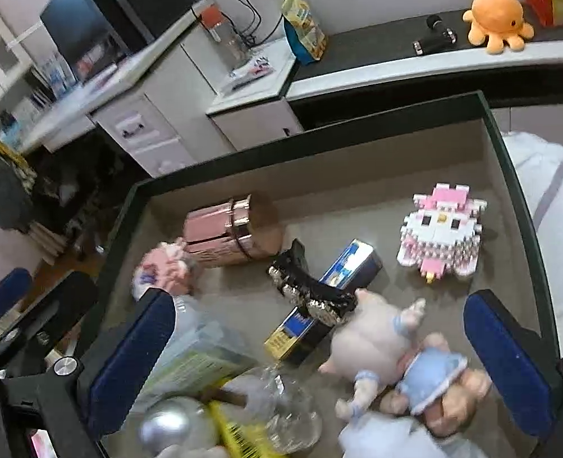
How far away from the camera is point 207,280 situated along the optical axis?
0.258 m

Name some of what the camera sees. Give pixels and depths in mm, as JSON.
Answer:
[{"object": "blue dress", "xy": [436, 372], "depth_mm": 123}, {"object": "block kitty", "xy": [442, 234], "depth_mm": 159}, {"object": "pig doll", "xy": [374, 344], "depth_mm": 134}]

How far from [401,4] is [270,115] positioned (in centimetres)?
58.7

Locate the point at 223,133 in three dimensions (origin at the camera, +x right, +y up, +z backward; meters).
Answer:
(-0.209, 0.333, -1.184)

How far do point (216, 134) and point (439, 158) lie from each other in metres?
1.073

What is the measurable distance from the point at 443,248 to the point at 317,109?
90.7cm

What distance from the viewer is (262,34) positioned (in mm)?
1173

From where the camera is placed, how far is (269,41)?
1.196m

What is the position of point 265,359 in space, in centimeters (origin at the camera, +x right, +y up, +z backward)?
(-1.1, -7.9, -19.8)

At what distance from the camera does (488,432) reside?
0.385 feet

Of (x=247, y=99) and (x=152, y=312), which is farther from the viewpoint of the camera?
(x=247, y=99)

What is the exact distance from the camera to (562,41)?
0.569 m

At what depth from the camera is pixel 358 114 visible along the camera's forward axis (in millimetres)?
955

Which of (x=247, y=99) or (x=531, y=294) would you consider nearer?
(x=531, y=294)

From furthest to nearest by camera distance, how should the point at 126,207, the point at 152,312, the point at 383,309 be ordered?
the point at 126,207 > the point at 383,309 > the point at 152,312

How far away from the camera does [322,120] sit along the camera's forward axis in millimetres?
1032

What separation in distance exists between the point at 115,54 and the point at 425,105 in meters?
1.395

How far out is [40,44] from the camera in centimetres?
153.4
